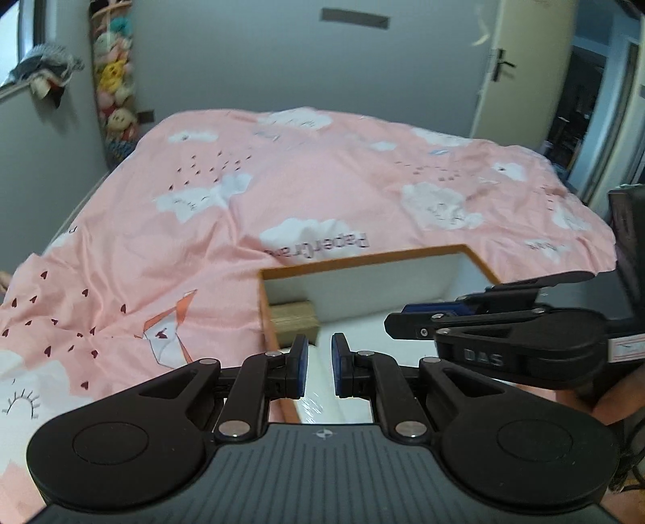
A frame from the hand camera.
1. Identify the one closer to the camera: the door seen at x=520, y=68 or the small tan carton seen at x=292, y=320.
the small tan carton
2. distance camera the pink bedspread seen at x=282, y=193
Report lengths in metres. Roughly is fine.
0.52m
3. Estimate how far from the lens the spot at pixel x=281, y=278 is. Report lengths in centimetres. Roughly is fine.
35cm
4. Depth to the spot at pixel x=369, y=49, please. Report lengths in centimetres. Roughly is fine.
150cm
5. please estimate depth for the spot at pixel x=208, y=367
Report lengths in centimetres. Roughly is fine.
9cm
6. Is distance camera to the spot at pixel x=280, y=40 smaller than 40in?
no
